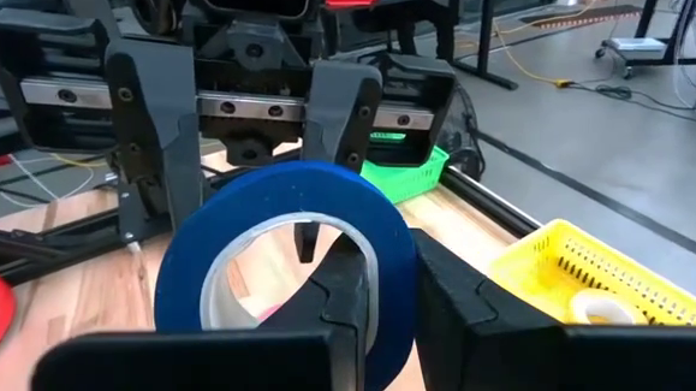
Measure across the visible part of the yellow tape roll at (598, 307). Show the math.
Physical size ≈ 5.7 cm
Edge pixels: (570, 305), (635, 307)
Size in pixels = √((635 - 570)² + (307 - 305)²) = 65 px
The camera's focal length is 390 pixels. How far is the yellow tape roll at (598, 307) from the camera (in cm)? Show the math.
Depth = focal length × physical size / size in pixels = 390 × 5.7 / 65 = 34.2 cm
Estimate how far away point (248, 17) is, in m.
0.167
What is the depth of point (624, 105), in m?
2.663
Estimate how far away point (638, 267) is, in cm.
34.5
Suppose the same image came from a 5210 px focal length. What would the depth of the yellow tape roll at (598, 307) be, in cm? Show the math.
Depth = focal length × physical size / size in pixels = 5210 × 5.7 / 65 = 456.9 cm
